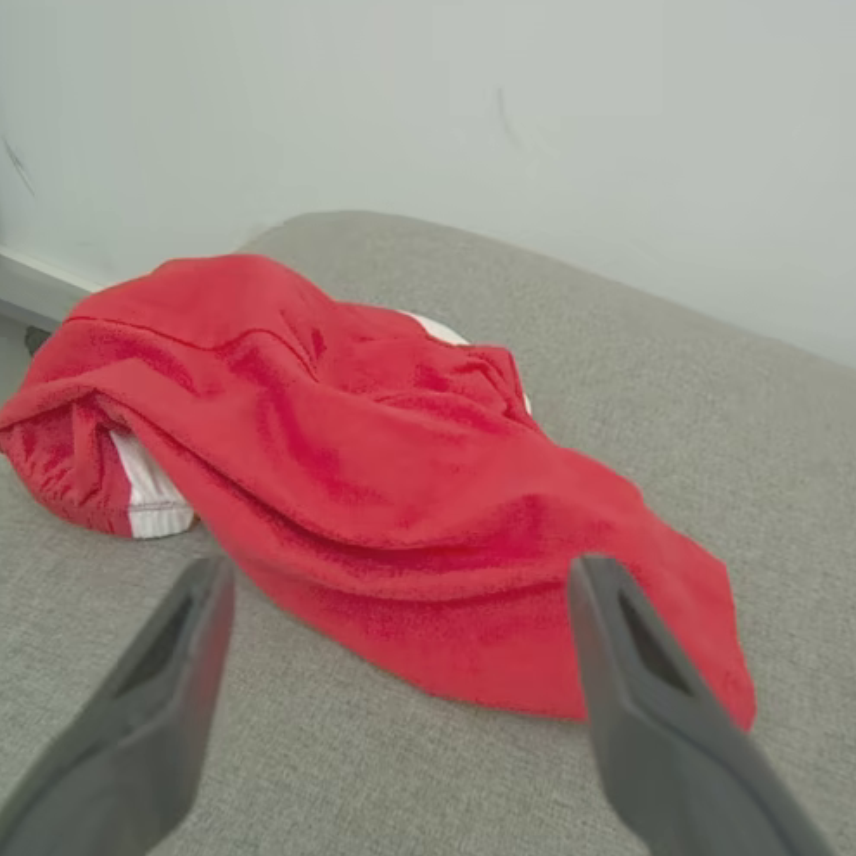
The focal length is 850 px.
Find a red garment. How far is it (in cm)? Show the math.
Position in the image: (360, 459)
Edge pixels: (60, 327), (740, 652)
Size in pixels = √((740 − 60)² + (652 − 327)²) = 754 px
Physical size ≈ 25.9 cm
Depth = focal length × physical size / size in pixels = 850 × 25.9 / 754 = 29.2 cm
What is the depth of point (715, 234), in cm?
60.3
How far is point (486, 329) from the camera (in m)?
0.41
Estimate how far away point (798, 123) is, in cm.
54.3
